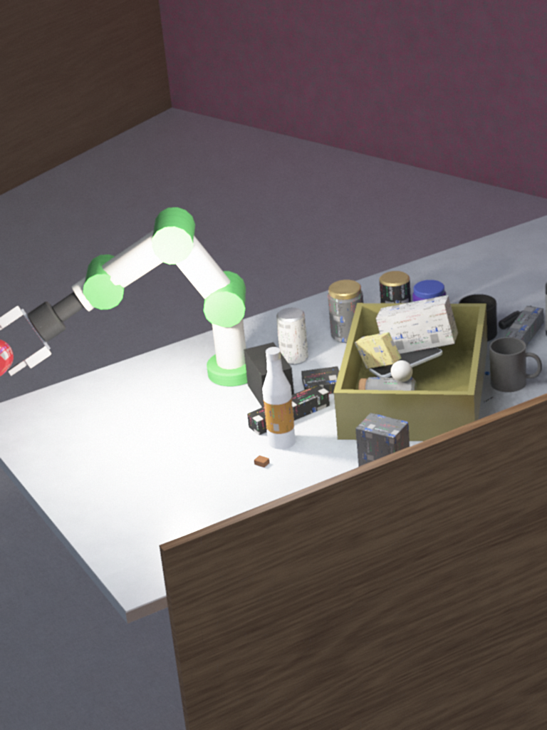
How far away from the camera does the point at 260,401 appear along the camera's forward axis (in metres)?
3.954

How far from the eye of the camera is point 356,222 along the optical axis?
6.875 meters

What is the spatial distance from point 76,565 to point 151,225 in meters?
2.245

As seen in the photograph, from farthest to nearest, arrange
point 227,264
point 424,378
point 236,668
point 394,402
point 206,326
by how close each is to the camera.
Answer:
1. point 227,264
2. point 206,326
3. point 424,378
4. point 394,402
5. point 236,668

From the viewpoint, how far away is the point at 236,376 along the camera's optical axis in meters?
4.029

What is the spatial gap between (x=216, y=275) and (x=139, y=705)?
1.250 meters

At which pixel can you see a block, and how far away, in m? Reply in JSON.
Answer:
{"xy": [261, 461], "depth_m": 3.742}

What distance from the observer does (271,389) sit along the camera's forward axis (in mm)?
3731

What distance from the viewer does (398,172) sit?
23.778 ft

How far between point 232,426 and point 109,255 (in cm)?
52.7

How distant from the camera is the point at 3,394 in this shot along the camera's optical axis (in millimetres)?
5957

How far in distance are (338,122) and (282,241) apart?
89.6 cm

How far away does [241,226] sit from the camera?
693.1 cm

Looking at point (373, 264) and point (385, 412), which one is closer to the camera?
point (385, 412)

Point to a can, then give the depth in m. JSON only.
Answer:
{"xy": [292, 335], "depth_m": 4.065}

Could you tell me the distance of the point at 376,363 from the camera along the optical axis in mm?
3927

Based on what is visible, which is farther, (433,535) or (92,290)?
(92,290)

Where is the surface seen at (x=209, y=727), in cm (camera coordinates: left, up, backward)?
(11.7, -66.4, -320.7)

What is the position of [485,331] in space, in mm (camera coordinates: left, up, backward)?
(-488, 76, -4025)
